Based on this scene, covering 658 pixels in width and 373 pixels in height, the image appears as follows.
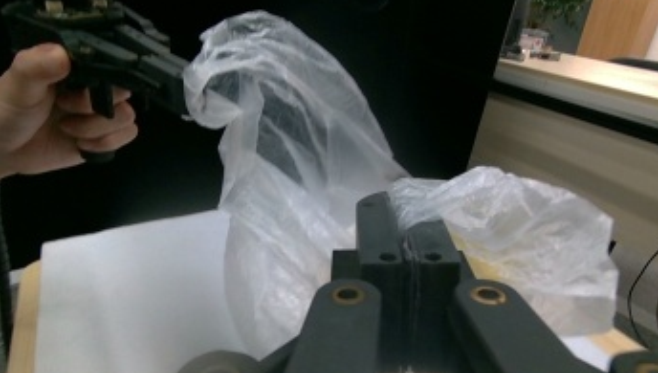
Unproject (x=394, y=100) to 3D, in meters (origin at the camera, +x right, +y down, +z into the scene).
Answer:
(0.273, -0.351, 1.704)

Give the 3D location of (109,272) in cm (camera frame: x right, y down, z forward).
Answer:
(-26.6, 10.5, 51.8)

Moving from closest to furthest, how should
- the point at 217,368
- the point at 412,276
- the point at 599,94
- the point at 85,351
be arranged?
the point at 217,368 < the point at 412,276 < the point at 85,351 < the point at 599,94

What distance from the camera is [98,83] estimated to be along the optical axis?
257 mm

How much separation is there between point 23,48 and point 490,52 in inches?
51.90

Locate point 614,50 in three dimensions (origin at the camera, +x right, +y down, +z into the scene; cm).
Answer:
(298.2, -141.8, 417.9)

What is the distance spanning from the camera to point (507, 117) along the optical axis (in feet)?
5.380

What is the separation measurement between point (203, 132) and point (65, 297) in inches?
39.65

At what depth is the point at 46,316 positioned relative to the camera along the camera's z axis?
0.452 metres

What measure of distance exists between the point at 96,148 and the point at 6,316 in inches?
11.31

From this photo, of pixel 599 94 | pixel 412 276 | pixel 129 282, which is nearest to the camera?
pixel 412 276

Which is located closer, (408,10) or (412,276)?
(412,276)

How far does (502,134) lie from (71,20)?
1.667 metres

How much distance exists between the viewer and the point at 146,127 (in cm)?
133.6

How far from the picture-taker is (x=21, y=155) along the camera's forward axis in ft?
1.037

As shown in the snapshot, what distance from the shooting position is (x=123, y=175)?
4.495 ft

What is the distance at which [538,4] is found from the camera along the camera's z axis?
479.0 centimetres

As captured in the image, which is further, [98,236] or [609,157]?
[609,157]

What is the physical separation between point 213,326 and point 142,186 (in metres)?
1.100

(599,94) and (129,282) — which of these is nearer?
(129,282)

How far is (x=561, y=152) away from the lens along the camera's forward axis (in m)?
1.489

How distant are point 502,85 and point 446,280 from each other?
1341 millimetres

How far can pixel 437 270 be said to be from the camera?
0.076 m
